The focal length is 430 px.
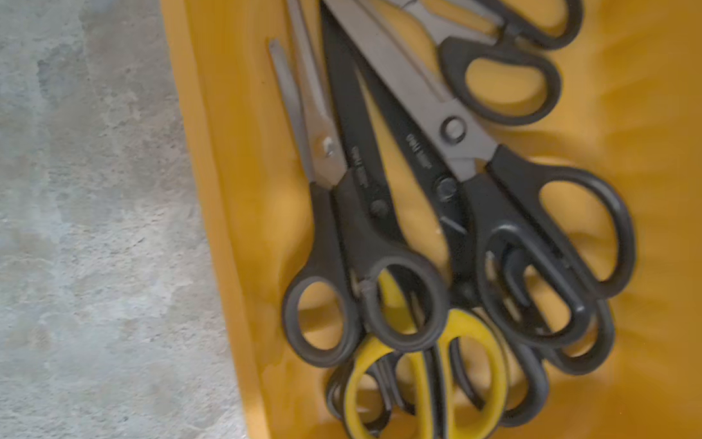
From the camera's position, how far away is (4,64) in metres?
0.153

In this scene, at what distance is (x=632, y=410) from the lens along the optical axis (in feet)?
0.601

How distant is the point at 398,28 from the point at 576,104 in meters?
0.077

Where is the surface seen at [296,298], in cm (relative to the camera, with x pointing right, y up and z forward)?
(-2.0, -2.8, 15.9)

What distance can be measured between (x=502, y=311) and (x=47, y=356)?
177mm

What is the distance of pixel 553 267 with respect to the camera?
0.541ft

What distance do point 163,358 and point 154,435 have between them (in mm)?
31

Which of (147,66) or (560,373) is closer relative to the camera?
(147,66)

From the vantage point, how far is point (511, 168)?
165 millimetres

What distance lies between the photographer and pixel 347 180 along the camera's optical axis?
16.1cm

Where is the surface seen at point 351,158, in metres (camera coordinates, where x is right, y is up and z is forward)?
(0.000, 0.021, 0.163)

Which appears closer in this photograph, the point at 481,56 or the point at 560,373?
the point at 481,56

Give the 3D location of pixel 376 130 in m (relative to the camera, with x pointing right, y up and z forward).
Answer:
(0.009, 0.031, 0.167)

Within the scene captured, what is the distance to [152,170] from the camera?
0.534 ft

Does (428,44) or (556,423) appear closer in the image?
(428,44)

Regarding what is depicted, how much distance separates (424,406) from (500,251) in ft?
0.207

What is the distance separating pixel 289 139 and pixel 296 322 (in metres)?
0.065

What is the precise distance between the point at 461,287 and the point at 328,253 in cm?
5.5

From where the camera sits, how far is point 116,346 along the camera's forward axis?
0.167 m

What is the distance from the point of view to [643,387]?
18.0 cm

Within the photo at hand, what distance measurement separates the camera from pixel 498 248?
16.7cm
